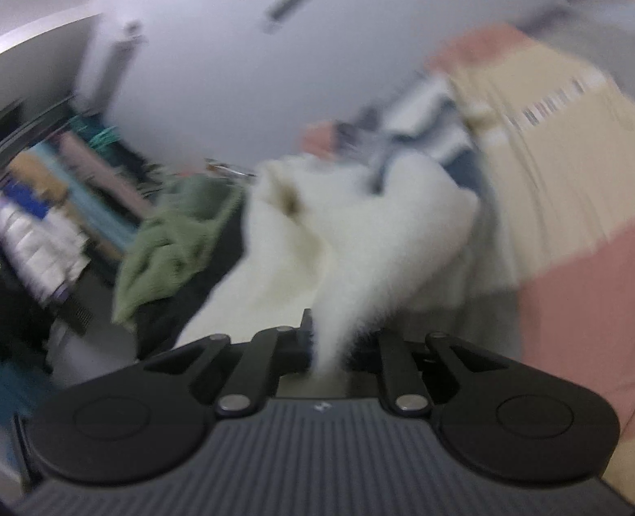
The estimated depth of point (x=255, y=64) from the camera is 1.54 metres.
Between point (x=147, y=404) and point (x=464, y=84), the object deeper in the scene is point (x=464, y=84).
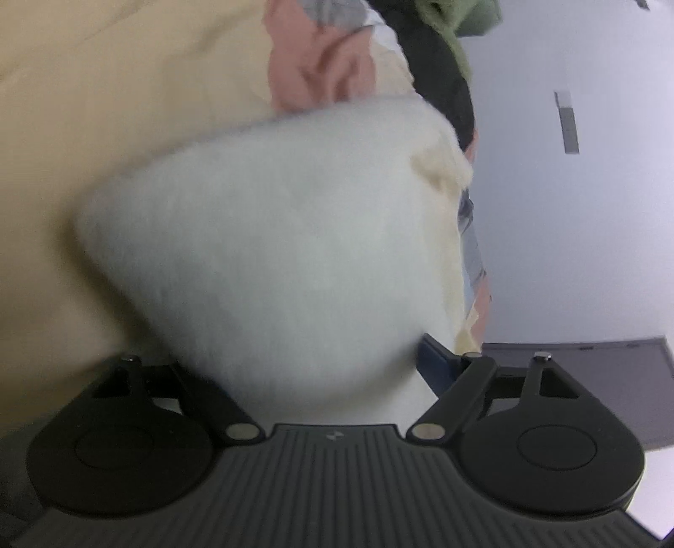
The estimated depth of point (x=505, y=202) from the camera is 1.61 metres.
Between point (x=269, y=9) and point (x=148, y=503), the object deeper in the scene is point (x=269, y=9).
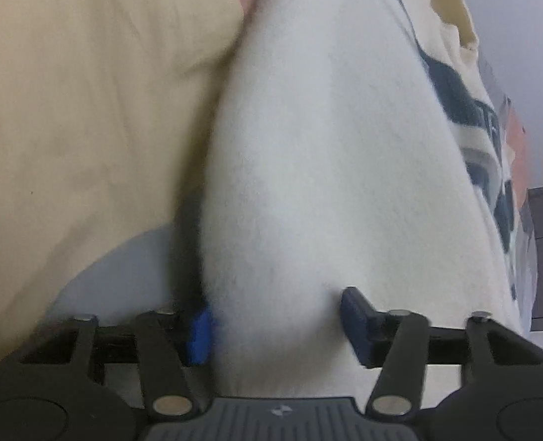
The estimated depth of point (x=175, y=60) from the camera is 0.14 metres.
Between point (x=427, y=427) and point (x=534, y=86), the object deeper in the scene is point (x=534, y=86).
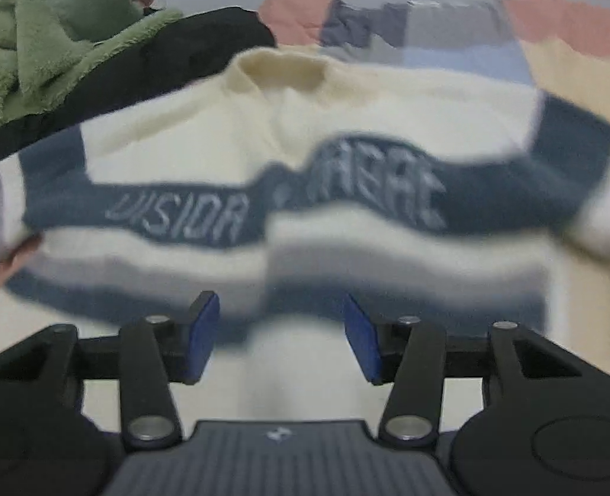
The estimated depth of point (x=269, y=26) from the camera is 0.65 metres.
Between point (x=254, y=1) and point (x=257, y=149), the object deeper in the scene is point (x=254, y=1).
